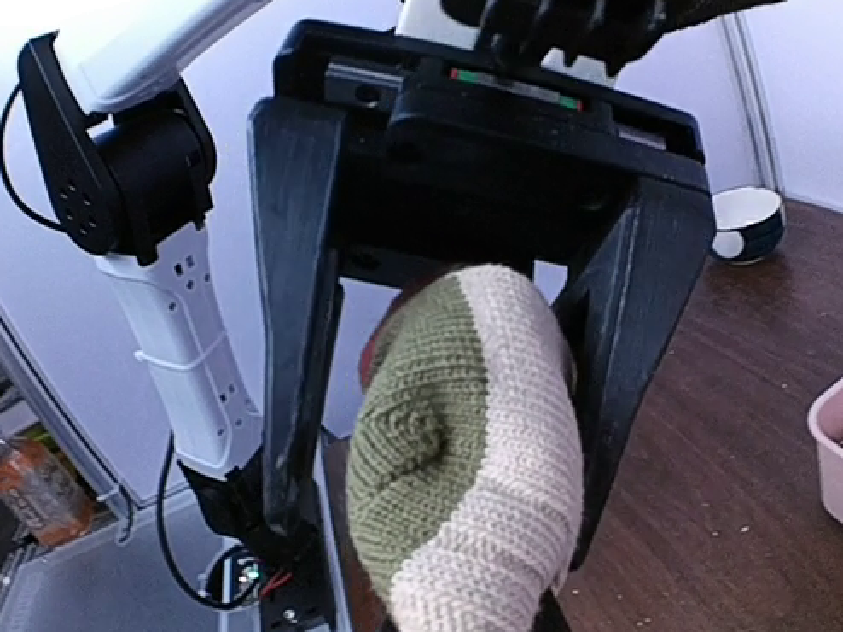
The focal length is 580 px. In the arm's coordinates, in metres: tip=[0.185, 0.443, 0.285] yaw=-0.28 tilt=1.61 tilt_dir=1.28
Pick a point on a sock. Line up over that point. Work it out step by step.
Sock: pixel (466, 455)
Spot straight below the gripper: (475, 591)
Gap right in the picture ~ 0.011 m
Gap up in the picture ~ -0.003 m
Picture right, in the arm's axes = (cos(yaw), sin(yaw)) = (cos(-0.28), sin(-0.28)) = (0.961, -0.276)
Picture up, in the arm's axes = (-sin(yaw), cos(yaw)) = (0.276, 0.961)
Move = gap right * picture right + gap up * picture up = 0.011 * (0.961, -0.276) + (-0.003) * (0.276, 0.961) = (0.010, -0.006) m
Goal = tip + move = (0.185, 0.443) + (0.010, -0.006) = (0.195, 0.437) m
Length of the move = sqrt(0.010**2 + (-0.006)**2) = 0.012 m
Lined up before moving (within 0.02 m)? 0.012 < 0.02, so yes
